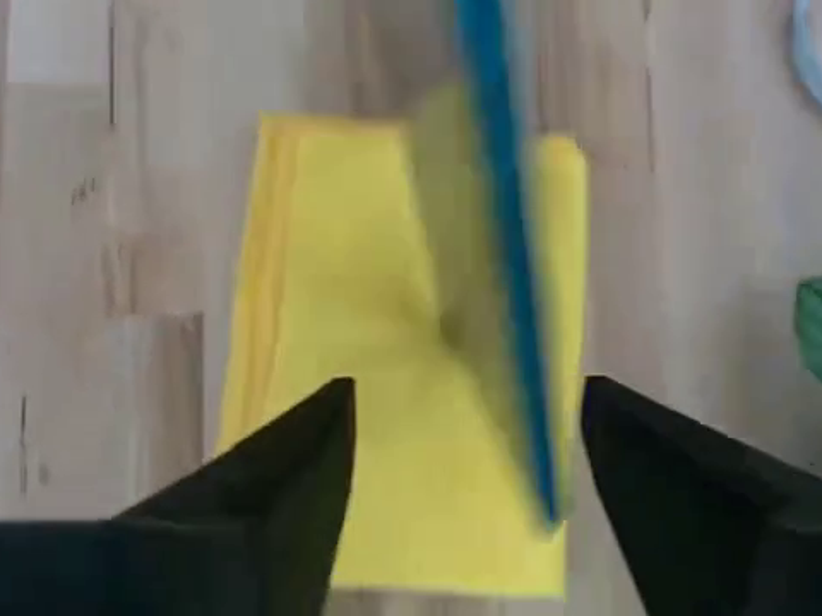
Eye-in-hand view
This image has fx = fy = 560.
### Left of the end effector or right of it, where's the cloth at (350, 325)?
left

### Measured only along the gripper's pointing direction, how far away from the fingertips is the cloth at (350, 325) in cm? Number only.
12.9

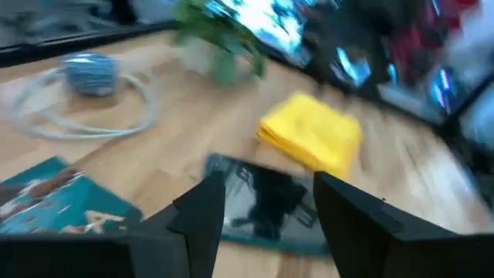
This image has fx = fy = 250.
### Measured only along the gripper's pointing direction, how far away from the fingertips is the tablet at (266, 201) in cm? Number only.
15.3

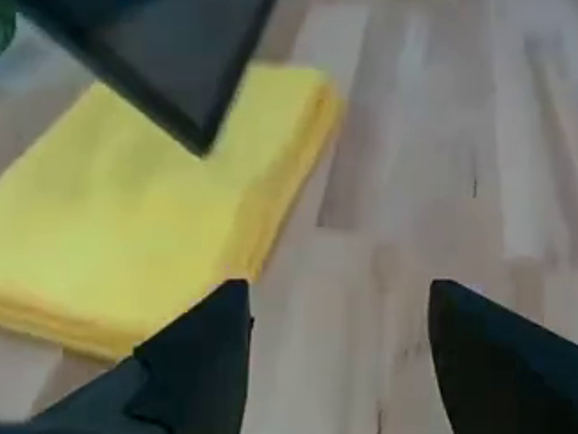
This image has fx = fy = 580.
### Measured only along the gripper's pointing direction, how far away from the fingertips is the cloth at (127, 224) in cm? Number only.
15.7

